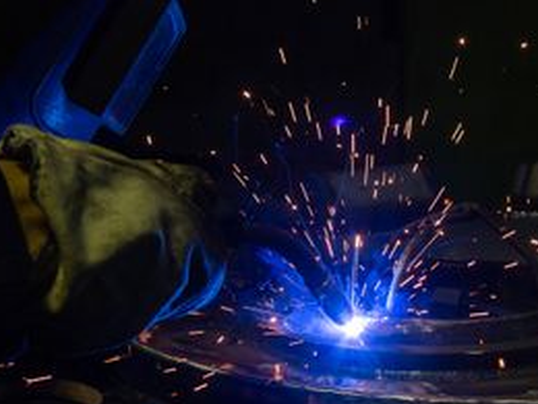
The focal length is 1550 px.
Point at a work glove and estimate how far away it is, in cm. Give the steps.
Pixel: (114, 237)
Endpoints: (9, 133), (193, 309)
Apparent size = sqrt((193 - 9)^2 + (309 - 133)^2) = 255 px
True size ≈ 14.5 cm
Depth = focal length * true size / apparent size = 1550 * 14.5 / 255 = 88.1 cm
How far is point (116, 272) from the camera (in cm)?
86.8
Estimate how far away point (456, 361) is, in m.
0.979
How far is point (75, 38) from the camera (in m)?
1.072
